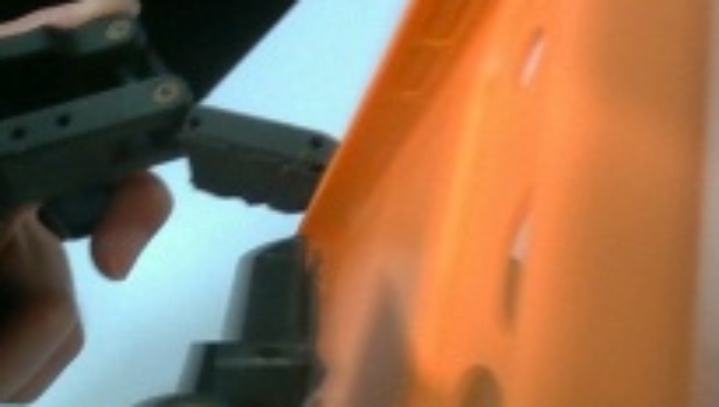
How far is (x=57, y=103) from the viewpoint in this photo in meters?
0.17

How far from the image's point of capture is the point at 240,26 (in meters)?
1.14

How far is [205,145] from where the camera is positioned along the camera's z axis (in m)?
0.16

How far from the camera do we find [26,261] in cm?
20.0

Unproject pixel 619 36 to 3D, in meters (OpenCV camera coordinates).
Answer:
(0.016, -0.010, 0.051)

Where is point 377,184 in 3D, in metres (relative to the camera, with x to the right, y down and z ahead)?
(0.003, -0.003, 0.142)

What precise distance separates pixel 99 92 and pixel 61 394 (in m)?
0.26

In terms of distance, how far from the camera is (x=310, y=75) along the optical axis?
1.533 ft

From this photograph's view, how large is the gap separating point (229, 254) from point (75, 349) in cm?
17.3

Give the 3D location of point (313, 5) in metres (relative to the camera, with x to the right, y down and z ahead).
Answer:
(-0.032, -0.135, 0.532)

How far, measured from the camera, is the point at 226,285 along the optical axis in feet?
1.21

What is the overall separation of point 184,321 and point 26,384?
166mm

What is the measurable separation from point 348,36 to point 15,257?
12.29 inches

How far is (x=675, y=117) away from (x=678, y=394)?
0.67 inches

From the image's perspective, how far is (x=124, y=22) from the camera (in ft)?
0.57

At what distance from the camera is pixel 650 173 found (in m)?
0.05

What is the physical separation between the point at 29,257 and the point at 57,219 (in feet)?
0.09

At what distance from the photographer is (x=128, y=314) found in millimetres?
403
